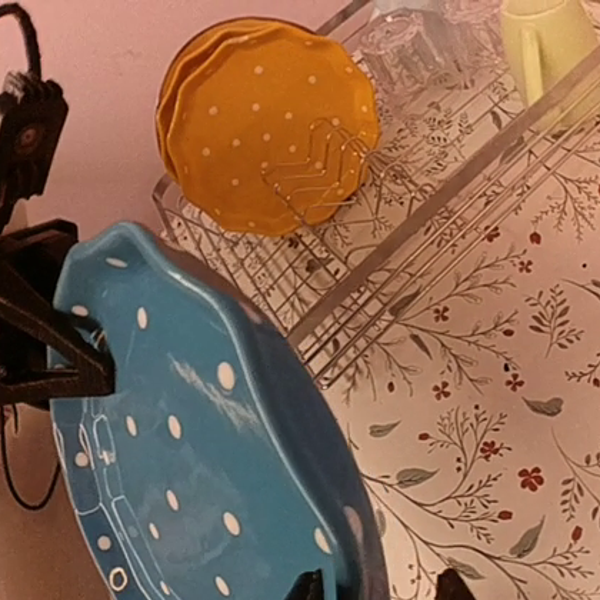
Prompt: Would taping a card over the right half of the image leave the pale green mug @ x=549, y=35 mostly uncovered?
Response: no

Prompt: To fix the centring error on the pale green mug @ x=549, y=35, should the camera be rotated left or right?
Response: right

